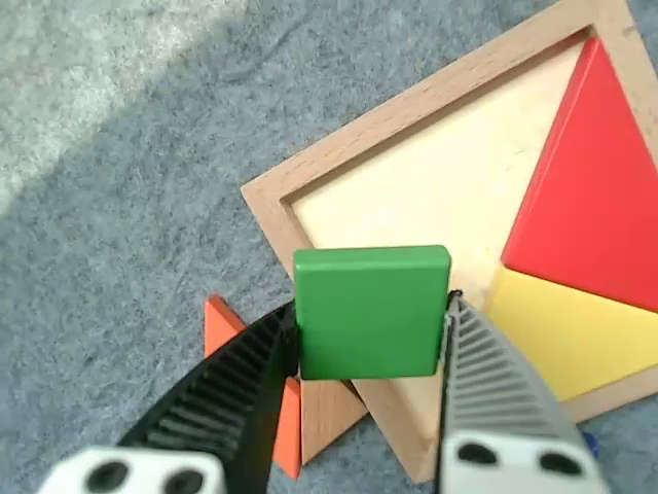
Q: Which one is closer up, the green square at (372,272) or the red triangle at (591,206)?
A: The green square
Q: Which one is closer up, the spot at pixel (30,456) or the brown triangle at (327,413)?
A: The brown triangle at (327,413)
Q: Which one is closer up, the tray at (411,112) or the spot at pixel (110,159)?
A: The tray at (411,112)
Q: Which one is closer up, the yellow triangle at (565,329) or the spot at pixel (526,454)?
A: The spot at pixel (526,454)
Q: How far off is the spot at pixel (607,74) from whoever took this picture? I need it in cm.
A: Around 12.9cm
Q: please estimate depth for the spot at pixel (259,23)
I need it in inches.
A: Around 5.8in
